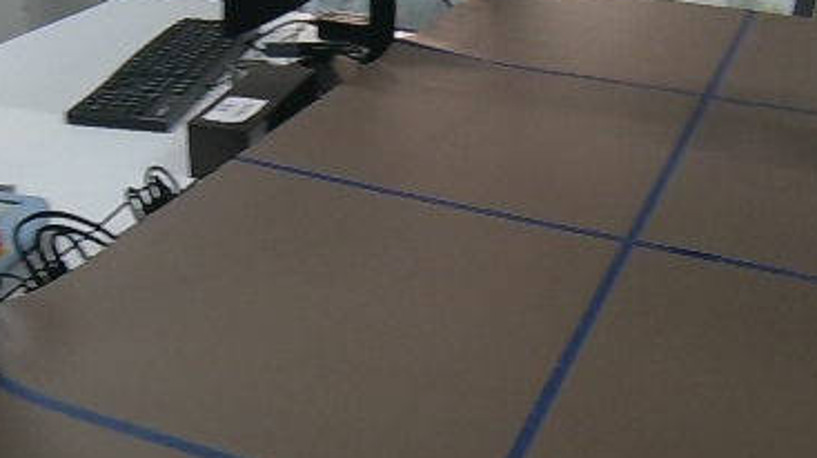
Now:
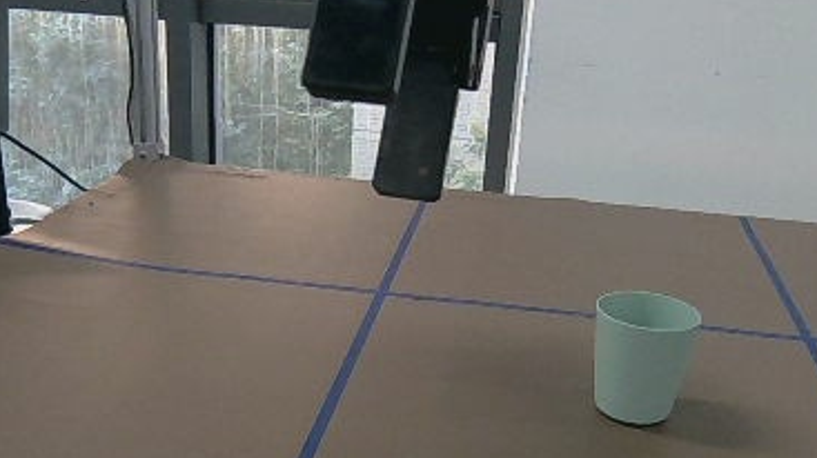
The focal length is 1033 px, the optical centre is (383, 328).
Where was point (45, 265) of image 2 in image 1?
[435, 62]
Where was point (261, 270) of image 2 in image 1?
[605, 73]
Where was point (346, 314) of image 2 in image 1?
[677, 110]
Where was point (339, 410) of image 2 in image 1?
[673, 177]
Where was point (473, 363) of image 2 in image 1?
[783, 153]
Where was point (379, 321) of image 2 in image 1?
[705, 117]
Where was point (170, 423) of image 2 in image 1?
[547, 176]
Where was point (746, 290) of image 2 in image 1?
out of view
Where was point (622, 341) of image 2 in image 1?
out of view
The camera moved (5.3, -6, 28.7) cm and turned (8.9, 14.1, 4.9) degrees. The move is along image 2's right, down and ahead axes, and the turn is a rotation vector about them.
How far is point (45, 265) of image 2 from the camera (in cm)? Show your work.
In image 1: (435, 62)
Lens distortion: small
Corrected for the turn = (435, 62) rotated by (-8.9, -14.1, -4.9) degrees = (164, 232)
Parallax in x = 164 - 45 = 119 px
Pixels from centre = 164 - 383 = -219 px
Depth = (focal length · move right - pixels from centre · move ahead) / parallax = (1033 · 5.3 - (-219) · 28.7) / 119 = (5474.9 - (-6285.3)) / 119 = 11760.2 / 119 = 98.8 cm
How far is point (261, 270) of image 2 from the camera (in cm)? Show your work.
In image 1: (605, 73)
Lens distortion: small
Corrected for the turn = (605, 73) rotated by (-8.9, -14.1, -4.9) degrees = (330, 236)
Parallax in x = 330 - 261 = 69 px
Pixels from centre = 330 - 383 = -53 px
Depth = (focal length · move right - pixels from centre · move ahead) / parallax = (1033 · 5.3 - (-53) · 28.7) / 69 = (5474.9 - (-1521.1)) / 69 = 6996 / 69 = 101.4 cm
